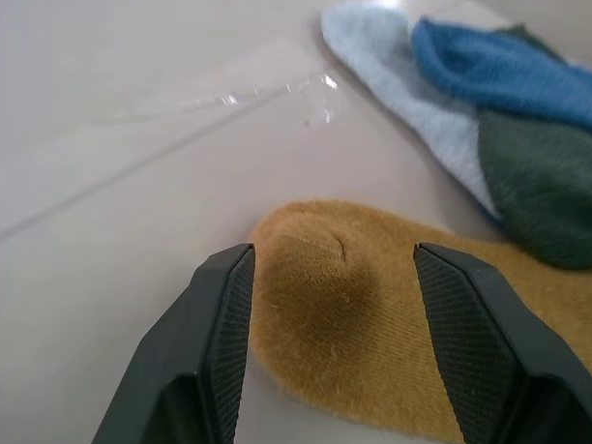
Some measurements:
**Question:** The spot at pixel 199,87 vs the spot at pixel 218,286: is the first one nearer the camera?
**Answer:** No

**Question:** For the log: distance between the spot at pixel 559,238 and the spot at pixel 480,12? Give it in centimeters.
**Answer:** 20.9 centimetres

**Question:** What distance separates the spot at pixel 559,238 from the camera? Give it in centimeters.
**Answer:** 14.3 centimetres

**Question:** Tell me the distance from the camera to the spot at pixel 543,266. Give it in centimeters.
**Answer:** 14.6 centimetres

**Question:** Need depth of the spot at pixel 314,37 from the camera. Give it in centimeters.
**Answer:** 21.2 centimetres

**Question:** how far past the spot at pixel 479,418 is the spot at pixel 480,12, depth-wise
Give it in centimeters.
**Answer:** 20.6 centimetres

